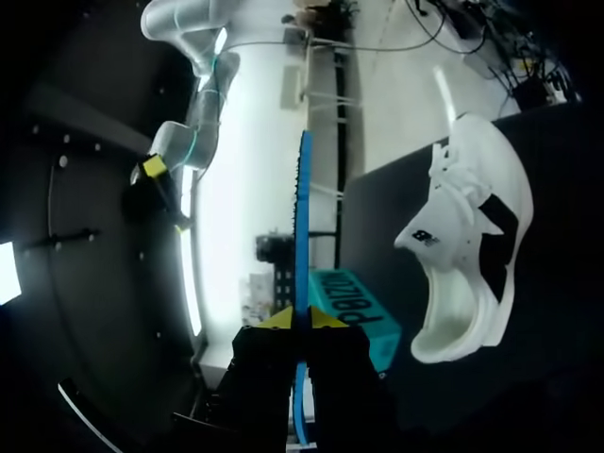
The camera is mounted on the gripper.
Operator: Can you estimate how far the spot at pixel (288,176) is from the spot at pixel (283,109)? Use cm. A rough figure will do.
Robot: 120 cm.
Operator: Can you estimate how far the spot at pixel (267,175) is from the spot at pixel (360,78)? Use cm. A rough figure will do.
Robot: 208 cm.
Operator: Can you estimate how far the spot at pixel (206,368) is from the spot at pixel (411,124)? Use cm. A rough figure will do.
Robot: 452 cm.
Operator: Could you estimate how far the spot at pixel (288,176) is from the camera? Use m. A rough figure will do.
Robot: 2.99 m.
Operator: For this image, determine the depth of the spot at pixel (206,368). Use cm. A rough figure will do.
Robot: 267 cm.
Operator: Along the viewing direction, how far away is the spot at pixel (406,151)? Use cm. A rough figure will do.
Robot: 146 cm.
